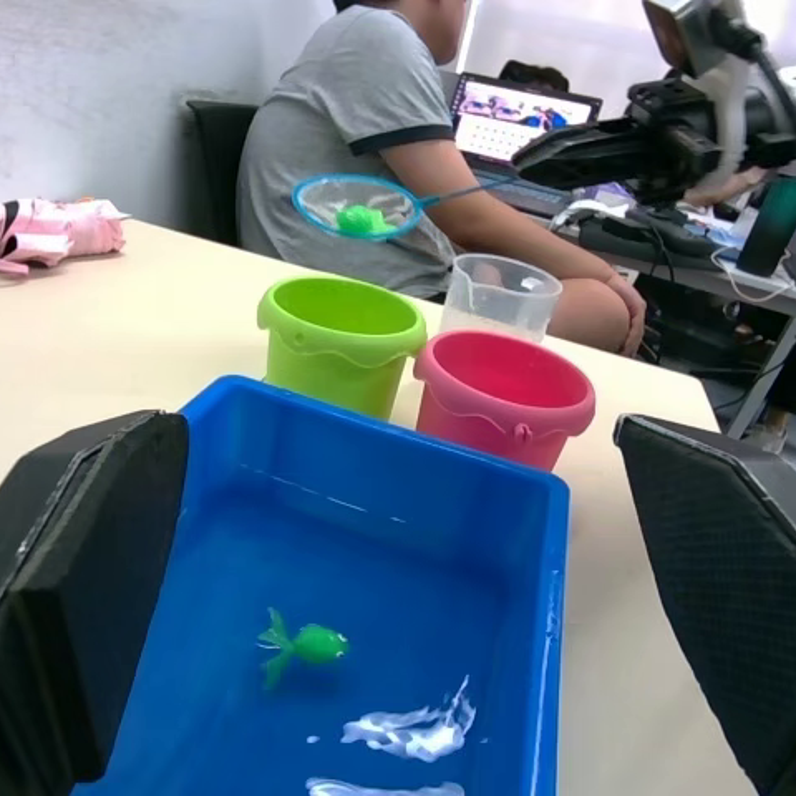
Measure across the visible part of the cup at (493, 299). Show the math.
Actual size ≈ 9.3 cm
Opposite edges: (448, 290), (552, 311)
Apparent size = √((552 − 448)² + (311 − 290)²) = 106 px
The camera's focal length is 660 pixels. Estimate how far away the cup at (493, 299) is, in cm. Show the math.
Depth = focal length × actual size / apparent size = 660 × 9.3 / 106 = 57.9 cm
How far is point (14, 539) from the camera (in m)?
0.062
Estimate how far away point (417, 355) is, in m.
0.457
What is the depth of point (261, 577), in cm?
33.1
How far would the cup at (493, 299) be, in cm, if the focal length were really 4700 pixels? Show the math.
Depth = focal length × actual size / apparent size = 4700 × 9.3 / 106 = 412.4 cm
